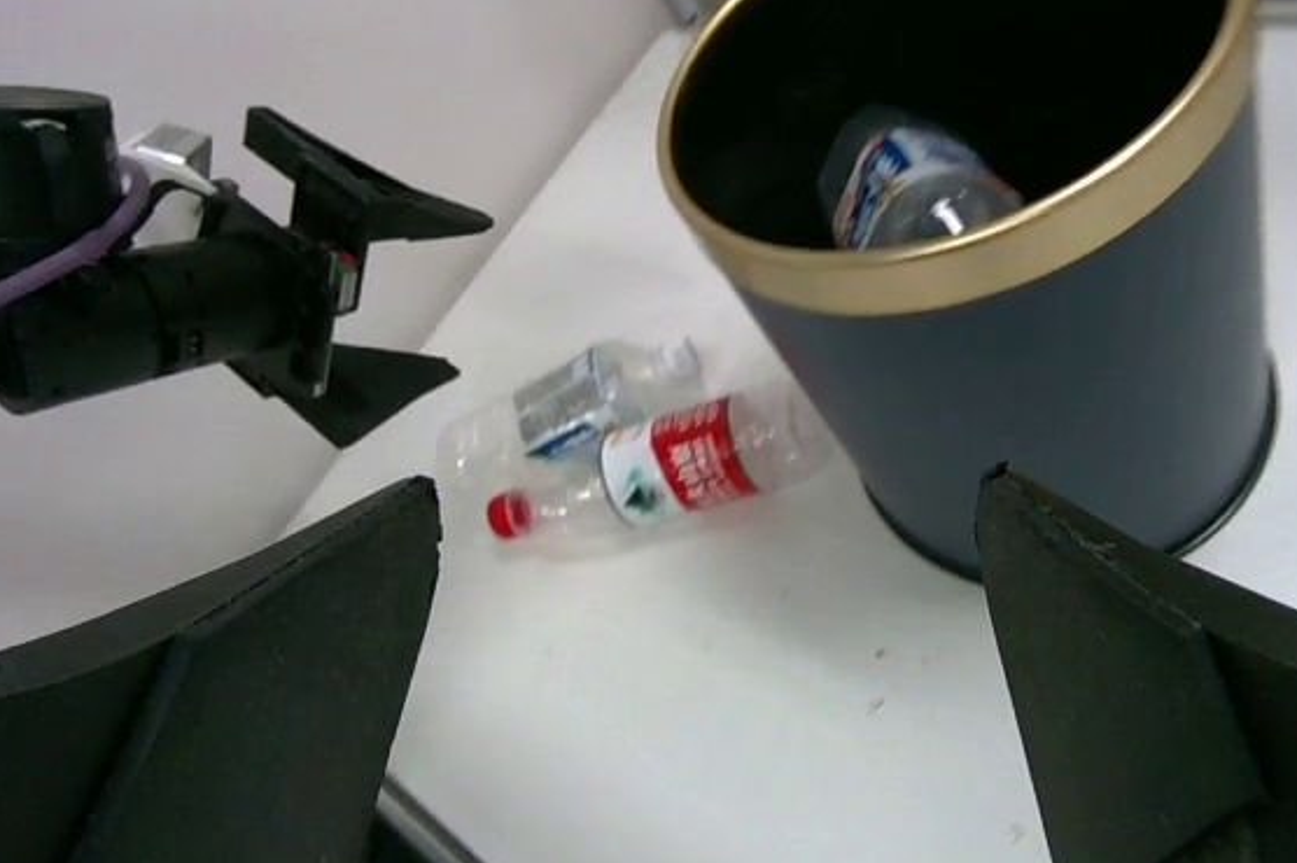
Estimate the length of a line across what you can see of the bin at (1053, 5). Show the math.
Physical size ~ 19.5 cm
Edges: (695, 232), (1259, 203)
Apparent size = sqrt((1259 - 695)**2 + (232 - 203)**2) = 565 px
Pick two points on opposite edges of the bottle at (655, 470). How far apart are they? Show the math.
Physical size ~ 6.1 cm
Edges: (642, 423), (669, 520)
Apparent size = sqrt((669 - 642)**2 + (520 - 423)**2) = 101 px
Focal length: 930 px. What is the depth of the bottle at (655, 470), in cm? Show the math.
Depth = focal length * physical size / apparent size = 930 * 6.1 / 101 = 56.2 cm
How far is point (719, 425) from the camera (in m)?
0.537
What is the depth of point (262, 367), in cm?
44.7
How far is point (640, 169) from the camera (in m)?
0.840
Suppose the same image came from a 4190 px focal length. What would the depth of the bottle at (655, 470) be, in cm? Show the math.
Depth = focal length * physical size / apparent size = 4190 * 6.1 / 101 = 253.1 cm
